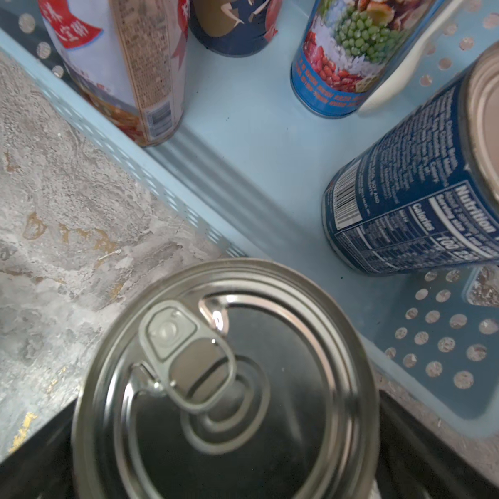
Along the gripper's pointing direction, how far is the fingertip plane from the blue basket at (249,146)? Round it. about 6 in
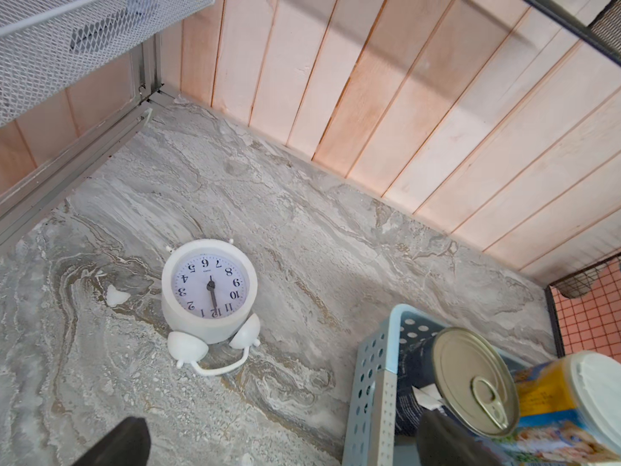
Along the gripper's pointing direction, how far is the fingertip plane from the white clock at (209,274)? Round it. about 7 in
